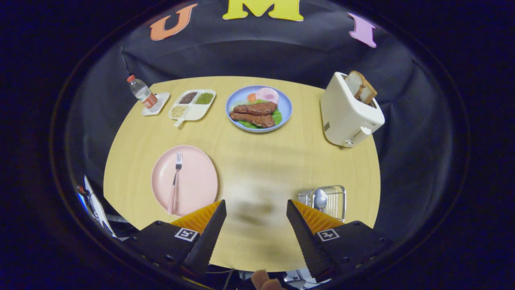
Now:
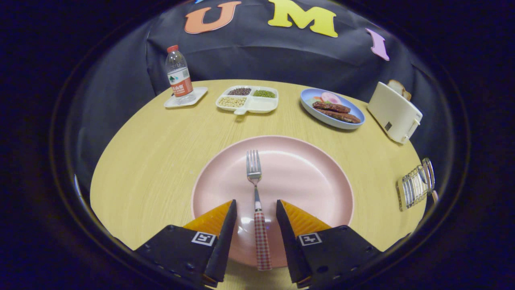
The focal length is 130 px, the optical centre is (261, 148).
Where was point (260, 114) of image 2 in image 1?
[193, 121]
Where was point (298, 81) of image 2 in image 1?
[253, 72]
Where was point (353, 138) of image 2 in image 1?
[263, 141]
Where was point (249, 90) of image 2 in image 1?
[194, 95]
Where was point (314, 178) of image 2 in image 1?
[203, 172]
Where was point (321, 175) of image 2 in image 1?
[208, 171]
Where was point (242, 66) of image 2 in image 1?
[204, 62]
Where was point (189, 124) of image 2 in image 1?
[155, 132]
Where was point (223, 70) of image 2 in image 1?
[189, 67]
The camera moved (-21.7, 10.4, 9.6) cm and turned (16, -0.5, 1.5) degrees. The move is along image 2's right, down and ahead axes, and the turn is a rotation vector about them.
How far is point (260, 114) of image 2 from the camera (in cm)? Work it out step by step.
Same point in image 1: (193, 121)
Lens distortion: too large to triangulate
Depth ≈ 29.7 cm
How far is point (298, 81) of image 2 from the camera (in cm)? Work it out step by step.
Same point in image 1: (253, 72)
Lens distortion: too large to triangulate
Depth ≈ 55.7 cm
